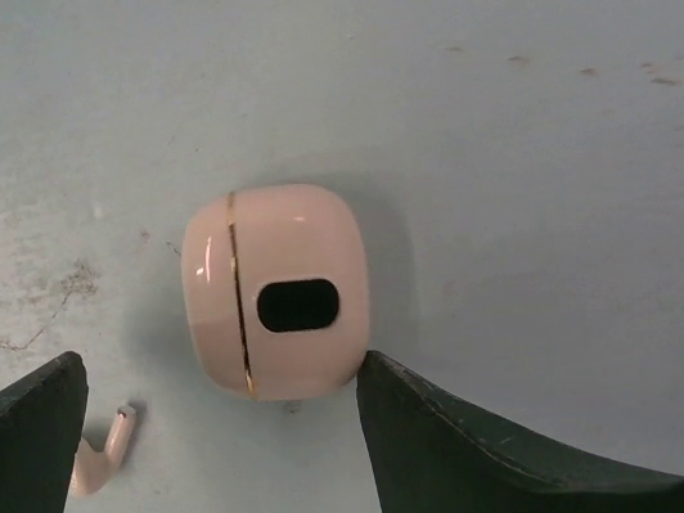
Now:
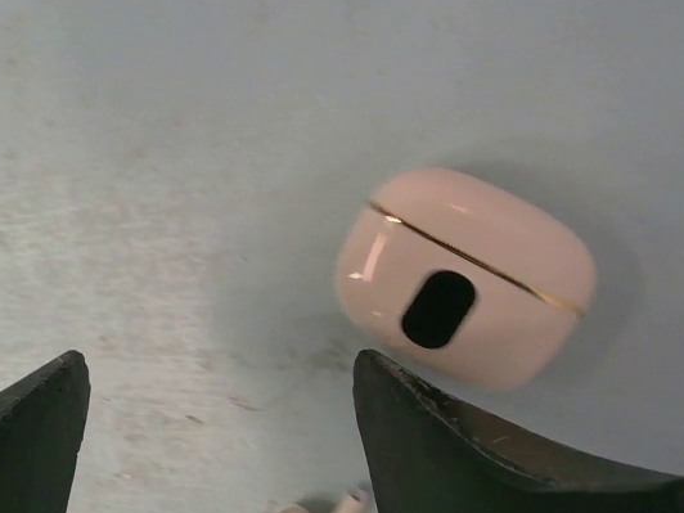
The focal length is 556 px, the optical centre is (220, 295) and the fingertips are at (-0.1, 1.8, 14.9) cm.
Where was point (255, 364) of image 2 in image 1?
[11, 301]
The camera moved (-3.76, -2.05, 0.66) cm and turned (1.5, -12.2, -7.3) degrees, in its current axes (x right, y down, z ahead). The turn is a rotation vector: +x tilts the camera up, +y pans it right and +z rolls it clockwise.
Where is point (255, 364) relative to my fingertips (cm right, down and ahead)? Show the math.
Same point in image 1: (11, 301)
Lens distortion: small
With the camera's turn undone = (11, 301) rotated by (-1.5, 12.2, 7.3) degrees = (138, 297)
Disparity in x = 138 - 255 = -117 px
Pixels from centre = 138 - 220 = -82 px
Depth = (focal length * move right - pixels from centre * move ahead) / disparity = (556 * (-3.76) - (-82) * 0.66) / (-117) = (-2090.56 - (-54.12)) / (-117) = -2036.44 / (-117) = 17.4 cm
Right of the camera = (x - centre x) * depth / focal length = (255 - 220) * 17.4 / 556 = 1.1 cm
Down from the camera = (y - centre y) * depth / focal length = (364 - 295) * 17.4 / 556 = 2.2 cm
Offset = (right, down, depth) - fingertips = (1.1, 2.2, 17.4) - (-0.1, 1.8, 14.9) = (1.2, 0.4, 2.5) cm
Would closing now pinch that exact spot? no
